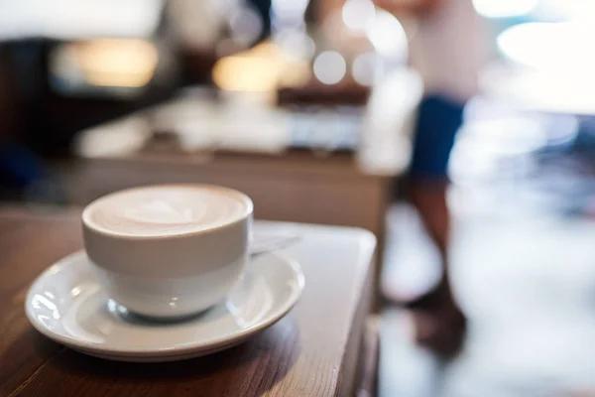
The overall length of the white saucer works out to 158mm.
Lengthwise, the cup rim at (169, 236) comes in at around 100mm.
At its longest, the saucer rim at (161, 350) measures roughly 145mm.
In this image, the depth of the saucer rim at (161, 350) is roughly 467mm.
